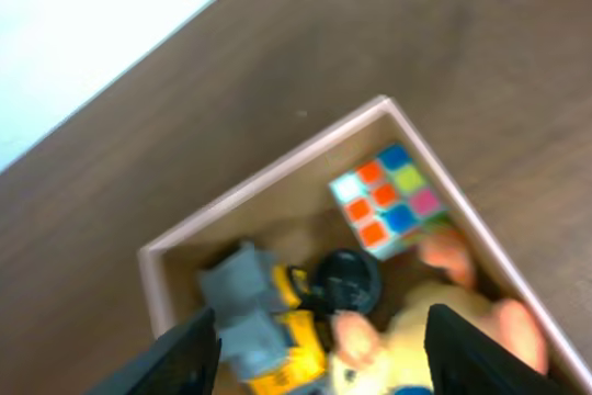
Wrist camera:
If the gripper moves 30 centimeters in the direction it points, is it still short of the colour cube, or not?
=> No.
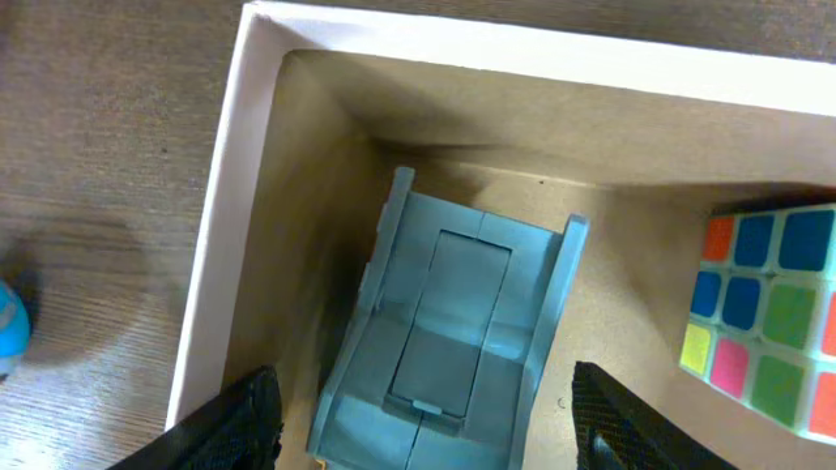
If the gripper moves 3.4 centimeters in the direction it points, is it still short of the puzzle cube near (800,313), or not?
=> No.
